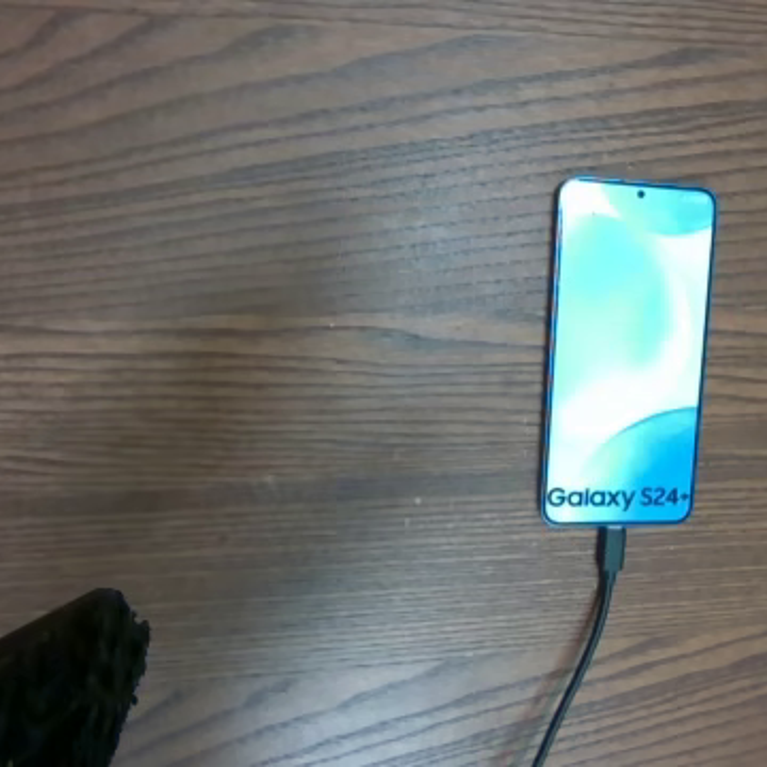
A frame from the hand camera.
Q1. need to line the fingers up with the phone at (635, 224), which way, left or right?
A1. right

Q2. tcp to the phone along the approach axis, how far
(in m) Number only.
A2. 0.240

